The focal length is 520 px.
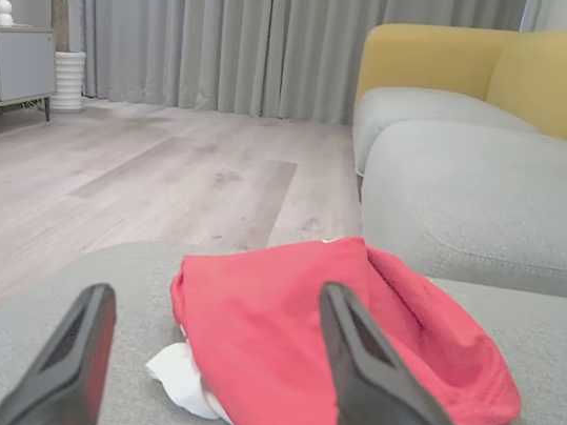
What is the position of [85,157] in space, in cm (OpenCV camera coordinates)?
(-85.7, -24.3, 218.0)

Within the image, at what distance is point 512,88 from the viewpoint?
92.43 inches

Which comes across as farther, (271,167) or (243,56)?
(243,56)

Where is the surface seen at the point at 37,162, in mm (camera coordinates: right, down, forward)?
(-1010, -211, 2034)

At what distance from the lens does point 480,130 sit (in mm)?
1472

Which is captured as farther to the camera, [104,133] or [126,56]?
[126,56]

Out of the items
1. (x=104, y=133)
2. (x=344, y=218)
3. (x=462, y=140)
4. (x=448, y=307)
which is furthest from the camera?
(x=104, y=133)

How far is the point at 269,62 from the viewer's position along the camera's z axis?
367.9 cm

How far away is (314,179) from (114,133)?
1162 millimetres

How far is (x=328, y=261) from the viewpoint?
311 millimetres

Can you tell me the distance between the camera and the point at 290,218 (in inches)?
67.98

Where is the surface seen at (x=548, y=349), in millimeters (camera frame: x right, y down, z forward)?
(181, 95, 369)

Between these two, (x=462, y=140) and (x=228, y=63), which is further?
(x=228, y=63)

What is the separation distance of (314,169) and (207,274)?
207.7cm

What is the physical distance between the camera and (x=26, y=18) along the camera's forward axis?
119.44 inches

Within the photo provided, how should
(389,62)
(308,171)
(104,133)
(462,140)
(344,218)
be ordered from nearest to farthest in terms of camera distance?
(462,140), (344,218), (308,171), (104,133), (389,62)

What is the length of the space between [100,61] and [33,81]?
123.4cm

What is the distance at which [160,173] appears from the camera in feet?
6.840

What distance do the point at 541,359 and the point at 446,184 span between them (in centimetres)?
59.4

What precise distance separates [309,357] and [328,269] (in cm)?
5.8

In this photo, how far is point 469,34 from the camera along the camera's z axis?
2.831 meters

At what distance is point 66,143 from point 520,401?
7.938ft

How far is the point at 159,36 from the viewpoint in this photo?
3.683 metres
